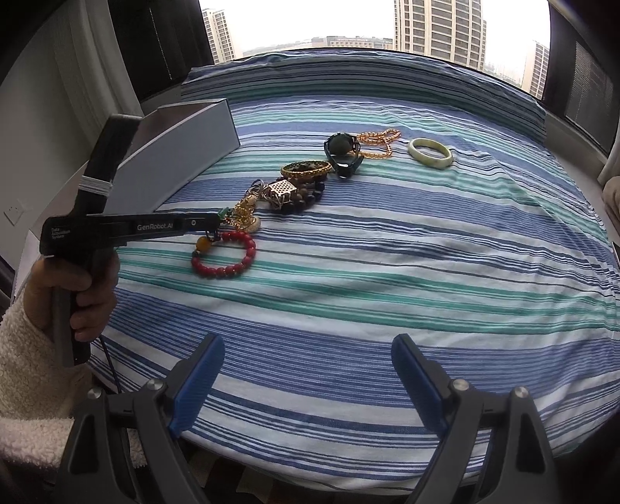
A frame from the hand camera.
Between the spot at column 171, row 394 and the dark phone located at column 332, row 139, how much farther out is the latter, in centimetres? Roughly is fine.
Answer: I can't spot any dark phone.
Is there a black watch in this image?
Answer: Yep
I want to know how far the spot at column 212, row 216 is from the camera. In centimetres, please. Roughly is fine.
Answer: Approximately 24cm.
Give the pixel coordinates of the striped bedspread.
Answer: column 388, row 271
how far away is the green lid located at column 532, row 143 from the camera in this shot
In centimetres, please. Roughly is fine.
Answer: I don't see any green lid in this image.
